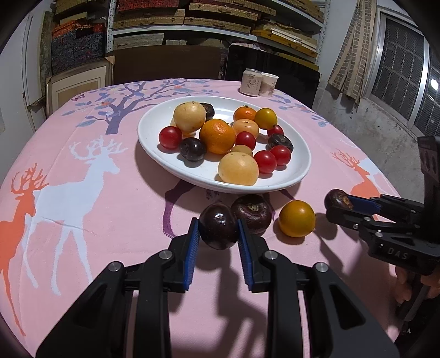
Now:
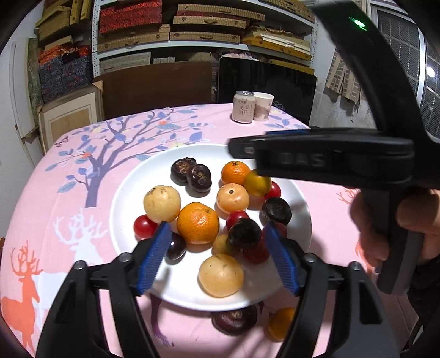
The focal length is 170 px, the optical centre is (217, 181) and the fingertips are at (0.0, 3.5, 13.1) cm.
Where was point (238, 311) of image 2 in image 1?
[254, 205]
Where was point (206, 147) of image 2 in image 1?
[220, 99]
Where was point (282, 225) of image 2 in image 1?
[287, 148]
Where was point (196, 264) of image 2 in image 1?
[214, 169]
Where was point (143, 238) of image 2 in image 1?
[167, 144]
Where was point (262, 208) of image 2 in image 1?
[268, 141]
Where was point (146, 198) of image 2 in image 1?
[179, 107]
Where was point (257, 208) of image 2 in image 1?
[264, 142]
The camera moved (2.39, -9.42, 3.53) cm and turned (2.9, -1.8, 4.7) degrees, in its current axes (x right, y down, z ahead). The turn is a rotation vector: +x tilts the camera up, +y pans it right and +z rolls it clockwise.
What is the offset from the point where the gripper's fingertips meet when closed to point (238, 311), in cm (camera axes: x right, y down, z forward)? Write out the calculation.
In image 1: (254, 205)
Lens distortion: too large to triangulate
Estimated depth ≈ 12.3 cm
Right of the camera ≈ 1.9 cm
Down from the camera ≈ 12.1 cm
From the fingertips = (right, down, depth) − fingertips = (1.9, 12.1, 12.3) − (0.0, 3.5, 13.1) = (1.9, 8.6, -0.8) cm
Is that point where the fingertips would close? no
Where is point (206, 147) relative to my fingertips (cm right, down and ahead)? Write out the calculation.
In image 1: (220, 99)
Lens distortion: too large to triangulate
Estimated depth ≈ 29.7 cm
Right of the camera = (x − centre x) × depth / focal length = (206 − 217) × 29.7 / 170 = -1.9 cm
Down from the camera = (y − centre y) × depth / focal length = (147 − 181) × 29.7 / 170 = -5.9 cm
From the fingertips = (right, down, depth) − fingertips = (-1.9, -5.9, 29.7) − (0.0, 3.5, 13.1) = (-1.9, -9.4, 16.6) cm
Is that point where the fingertips would close? no
